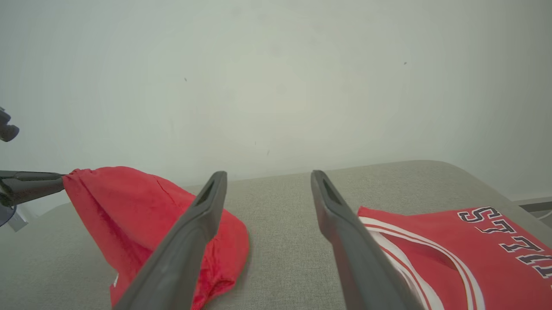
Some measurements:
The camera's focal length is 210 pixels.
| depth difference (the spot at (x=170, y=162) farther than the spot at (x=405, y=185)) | 27 centimeters |
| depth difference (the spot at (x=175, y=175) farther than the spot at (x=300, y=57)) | 16 centimeters |
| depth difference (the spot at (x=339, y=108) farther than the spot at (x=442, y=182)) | 17 centimeters |
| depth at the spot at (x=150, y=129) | 62 centimeters |
